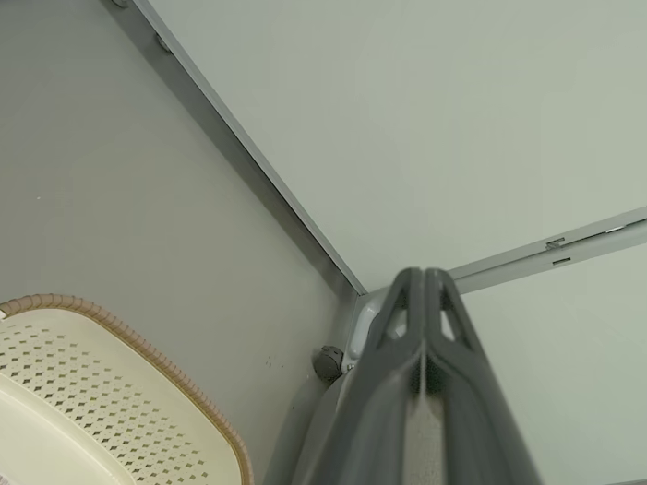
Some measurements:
The distance between the lens and pixel (92, 24) is 0.717 metres.
Pixel (3, 278) lies at a distance from pixel (48, 348) of about 0.130 metres.
The scene depth at pixel (48, 348) is 0.434 metres.
